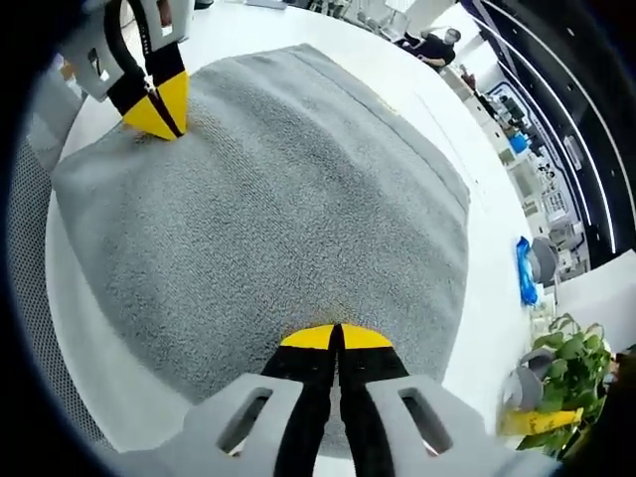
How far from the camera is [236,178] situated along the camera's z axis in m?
0.118

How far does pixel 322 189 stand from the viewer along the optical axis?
0.476ft

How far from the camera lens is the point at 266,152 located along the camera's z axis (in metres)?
0.134

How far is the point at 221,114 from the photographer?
0.125 m

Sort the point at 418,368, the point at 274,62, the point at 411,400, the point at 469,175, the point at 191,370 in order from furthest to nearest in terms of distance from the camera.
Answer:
the point at 469,175, the point at 274,62, the point at 418,368, the point at 191,370, the point at 411,400

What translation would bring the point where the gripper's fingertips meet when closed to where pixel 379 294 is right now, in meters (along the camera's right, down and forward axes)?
(0.023, -0.012, 0.009)

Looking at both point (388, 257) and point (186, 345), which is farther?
point (388, 257)

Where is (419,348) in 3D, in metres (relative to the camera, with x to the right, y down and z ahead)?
(0.072, 0.093, 0.138)

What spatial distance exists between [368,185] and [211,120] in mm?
133

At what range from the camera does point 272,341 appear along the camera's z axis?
0.099 m

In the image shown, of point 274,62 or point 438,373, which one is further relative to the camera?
point 274,62

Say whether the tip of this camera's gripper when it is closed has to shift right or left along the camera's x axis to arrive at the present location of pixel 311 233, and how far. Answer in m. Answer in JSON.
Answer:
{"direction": "left", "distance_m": 0.022}

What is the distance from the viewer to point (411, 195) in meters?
0.192

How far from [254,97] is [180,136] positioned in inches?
2.84

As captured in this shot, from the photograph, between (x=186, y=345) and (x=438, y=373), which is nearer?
(x=186, y=345)

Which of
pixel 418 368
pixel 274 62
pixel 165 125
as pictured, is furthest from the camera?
pixel 274 62

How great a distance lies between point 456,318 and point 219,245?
0.694 feet

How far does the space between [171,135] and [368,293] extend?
173 mm

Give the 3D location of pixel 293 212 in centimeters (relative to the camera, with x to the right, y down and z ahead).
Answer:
(-2.2, -1.2, 12.9)

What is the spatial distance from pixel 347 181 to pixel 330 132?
5.0 centimetres

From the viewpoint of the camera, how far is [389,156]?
0.199 metres

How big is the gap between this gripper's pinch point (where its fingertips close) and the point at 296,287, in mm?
41

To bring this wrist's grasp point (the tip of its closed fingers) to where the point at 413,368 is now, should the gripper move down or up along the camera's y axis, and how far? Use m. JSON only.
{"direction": "down", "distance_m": 0.049}

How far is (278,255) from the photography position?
115 mm

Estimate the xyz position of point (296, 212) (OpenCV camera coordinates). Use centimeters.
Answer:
(-2.0, -1.2, 13.0)

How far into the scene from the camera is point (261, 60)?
0.171 m

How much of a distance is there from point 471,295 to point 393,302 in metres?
0.139
